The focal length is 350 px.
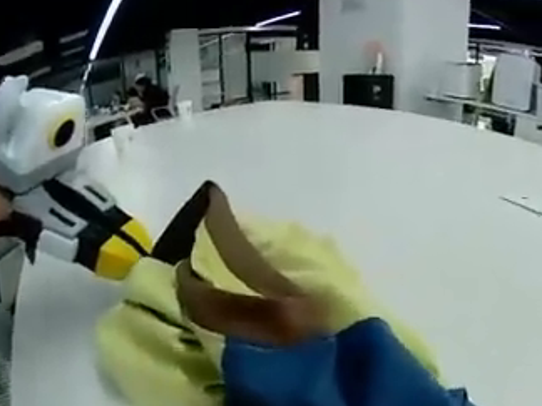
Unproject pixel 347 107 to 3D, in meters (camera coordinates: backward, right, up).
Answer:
(-1.263, 0.263, 0.362)

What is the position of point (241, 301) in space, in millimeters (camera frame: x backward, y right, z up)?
(-147, -13, -41)

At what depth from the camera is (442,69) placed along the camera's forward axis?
8.020 ft

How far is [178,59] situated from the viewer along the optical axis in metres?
6.008

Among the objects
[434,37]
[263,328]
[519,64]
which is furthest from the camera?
[434,37]

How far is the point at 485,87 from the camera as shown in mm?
2173

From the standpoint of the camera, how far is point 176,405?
158 millimetres

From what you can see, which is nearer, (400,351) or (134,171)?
(400,351)

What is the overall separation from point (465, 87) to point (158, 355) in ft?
8.868

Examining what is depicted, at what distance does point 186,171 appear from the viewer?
2.014 ft

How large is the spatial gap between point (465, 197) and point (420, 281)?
21.0 centimetres

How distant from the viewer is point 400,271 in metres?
0.259

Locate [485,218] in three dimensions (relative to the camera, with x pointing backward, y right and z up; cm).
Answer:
(-34.0, 23.4, -0.6)

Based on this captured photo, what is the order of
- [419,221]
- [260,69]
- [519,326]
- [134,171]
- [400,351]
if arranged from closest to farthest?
1. [400,351]
2. [519,326]
3. [419,221]
4. [134,171]
5. [260,69]

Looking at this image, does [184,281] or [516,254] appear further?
[516,254]

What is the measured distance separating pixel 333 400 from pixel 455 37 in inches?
136.86

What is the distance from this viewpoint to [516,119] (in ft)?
6.100

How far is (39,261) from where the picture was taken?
382 millimetres

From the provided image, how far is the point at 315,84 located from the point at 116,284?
3516 millimetres

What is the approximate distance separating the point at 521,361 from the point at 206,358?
181mm

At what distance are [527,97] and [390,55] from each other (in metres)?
1.129

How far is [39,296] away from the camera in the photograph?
0.996 feet

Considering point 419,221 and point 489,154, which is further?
point 489,154
